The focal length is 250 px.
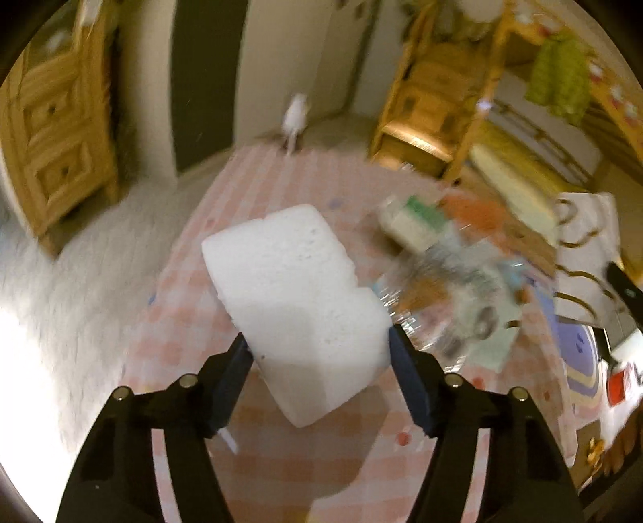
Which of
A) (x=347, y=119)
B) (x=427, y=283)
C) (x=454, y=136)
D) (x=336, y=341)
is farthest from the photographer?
(x=347, y=119)

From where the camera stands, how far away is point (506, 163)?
3.766ft

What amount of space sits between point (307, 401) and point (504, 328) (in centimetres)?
18.3

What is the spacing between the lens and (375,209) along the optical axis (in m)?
0.28

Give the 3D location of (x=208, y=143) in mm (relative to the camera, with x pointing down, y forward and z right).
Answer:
(-582, 928, -508)

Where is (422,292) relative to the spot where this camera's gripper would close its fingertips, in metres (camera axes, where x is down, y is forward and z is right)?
(-0.020, 0.038, 0.075)

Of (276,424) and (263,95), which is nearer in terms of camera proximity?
(276,424)

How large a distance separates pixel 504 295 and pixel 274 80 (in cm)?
143.4

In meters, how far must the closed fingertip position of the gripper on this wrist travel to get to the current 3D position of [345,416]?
0.06

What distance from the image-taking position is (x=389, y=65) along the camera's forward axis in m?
1.78

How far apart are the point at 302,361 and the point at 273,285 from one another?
0.120 feet

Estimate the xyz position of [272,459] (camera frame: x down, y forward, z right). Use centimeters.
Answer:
(10.7, 11.0, -2.8)

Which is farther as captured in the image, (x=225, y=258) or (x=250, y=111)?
(x=250, y=111)

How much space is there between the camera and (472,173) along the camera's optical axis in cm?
103.4

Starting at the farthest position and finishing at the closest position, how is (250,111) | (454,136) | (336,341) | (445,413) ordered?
(454,136)
(250,111)
(336,341)
(445,413)

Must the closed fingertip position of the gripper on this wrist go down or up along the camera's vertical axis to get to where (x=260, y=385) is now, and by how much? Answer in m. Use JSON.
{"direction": "down", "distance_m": 0.035}

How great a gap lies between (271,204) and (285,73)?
1345mm

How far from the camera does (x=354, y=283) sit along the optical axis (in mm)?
119

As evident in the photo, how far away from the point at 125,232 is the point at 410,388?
101.1 centimetres

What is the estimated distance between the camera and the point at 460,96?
1.27 metres

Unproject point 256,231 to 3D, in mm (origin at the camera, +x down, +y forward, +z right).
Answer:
(-21, 122, -33)

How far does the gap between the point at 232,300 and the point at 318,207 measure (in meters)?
0.18

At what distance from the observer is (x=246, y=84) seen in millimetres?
888

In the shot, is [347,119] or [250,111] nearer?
[250,111]

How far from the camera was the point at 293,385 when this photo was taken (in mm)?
98

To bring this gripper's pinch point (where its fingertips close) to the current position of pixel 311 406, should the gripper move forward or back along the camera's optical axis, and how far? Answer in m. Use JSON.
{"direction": "back", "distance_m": 0.033}

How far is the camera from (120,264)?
627 mm
